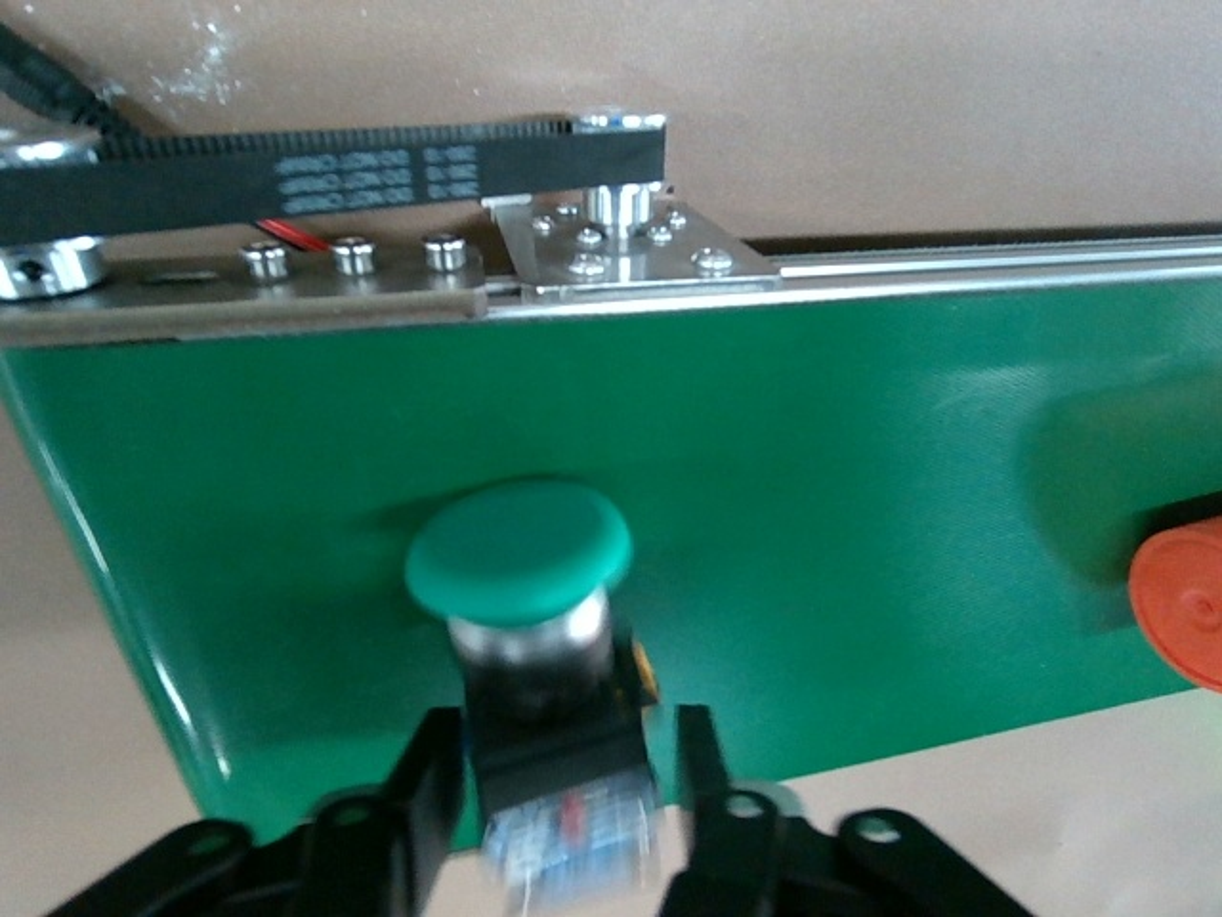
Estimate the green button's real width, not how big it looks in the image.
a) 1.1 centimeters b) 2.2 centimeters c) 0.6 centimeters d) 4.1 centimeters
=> d
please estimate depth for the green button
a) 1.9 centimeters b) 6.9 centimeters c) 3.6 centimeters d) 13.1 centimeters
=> d
